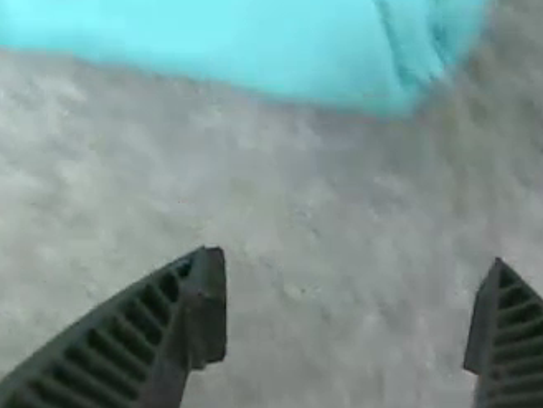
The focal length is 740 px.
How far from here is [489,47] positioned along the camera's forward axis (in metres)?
0.227

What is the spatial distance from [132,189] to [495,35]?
0.120m

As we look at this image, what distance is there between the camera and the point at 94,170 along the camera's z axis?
21.8 cm

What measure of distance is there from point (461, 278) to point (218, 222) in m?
0.078

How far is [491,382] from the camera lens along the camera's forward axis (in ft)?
0.326

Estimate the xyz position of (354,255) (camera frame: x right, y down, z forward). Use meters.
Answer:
(0.025, 0.016, 0.231)

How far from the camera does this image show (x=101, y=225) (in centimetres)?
22.1

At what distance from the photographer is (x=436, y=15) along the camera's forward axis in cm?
22.3

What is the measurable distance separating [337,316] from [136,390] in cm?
14.0

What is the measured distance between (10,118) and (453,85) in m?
0.132

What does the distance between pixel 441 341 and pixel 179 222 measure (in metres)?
0.090

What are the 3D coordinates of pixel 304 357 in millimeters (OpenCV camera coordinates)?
(10, 47, 233)

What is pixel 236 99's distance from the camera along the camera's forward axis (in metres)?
0.220

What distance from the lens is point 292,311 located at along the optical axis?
231 mm

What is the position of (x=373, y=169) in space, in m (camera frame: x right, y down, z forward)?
(0.031, -0.011, 0.228)

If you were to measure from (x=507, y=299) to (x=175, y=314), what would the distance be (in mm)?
51

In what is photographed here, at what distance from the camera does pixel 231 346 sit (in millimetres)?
230

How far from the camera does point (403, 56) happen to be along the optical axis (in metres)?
0.224
